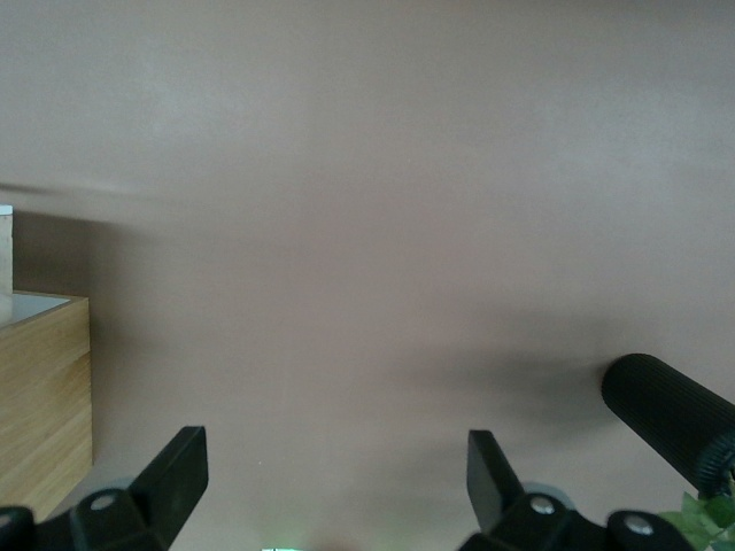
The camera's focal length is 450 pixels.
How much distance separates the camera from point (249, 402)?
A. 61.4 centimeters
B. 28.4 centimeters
A
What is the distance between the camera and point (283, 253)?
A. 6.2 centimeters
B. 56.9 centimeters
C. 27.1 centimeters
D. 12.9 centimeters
B
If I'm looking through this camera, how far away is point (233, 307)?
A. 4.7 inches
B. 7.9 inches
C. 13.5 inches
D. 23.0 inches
D
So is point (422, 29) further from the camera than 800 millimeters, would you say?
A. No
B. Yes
A
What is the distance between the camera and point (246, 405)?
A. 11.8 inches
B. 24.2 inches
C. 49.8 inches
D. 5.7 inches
B
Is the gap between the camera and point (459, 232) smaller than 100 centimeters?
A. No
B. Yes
B
